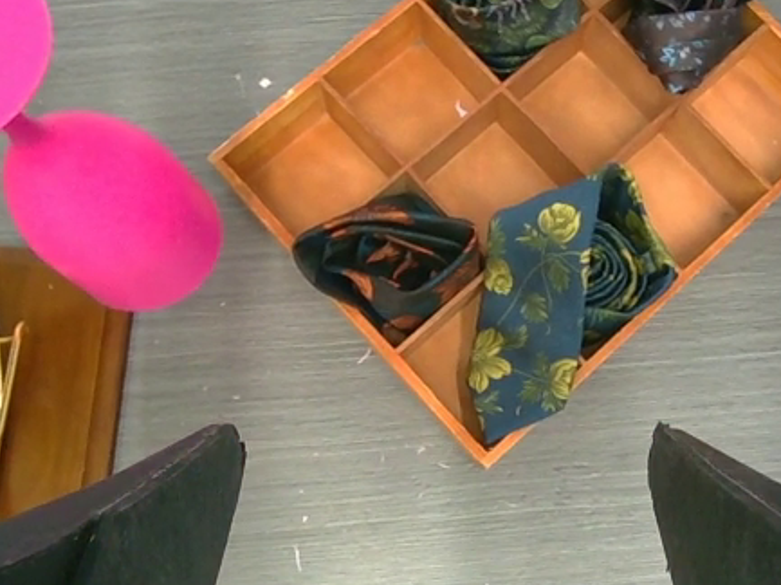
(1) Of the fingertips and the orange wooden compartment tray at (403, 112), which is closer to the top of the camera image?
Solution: the orange wooden compartment tray at (403, 112)
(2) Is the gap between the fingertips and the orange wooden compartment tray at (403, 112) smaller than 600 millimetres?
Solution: yes
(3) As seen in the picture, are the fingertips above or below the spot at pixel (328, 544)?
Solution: above
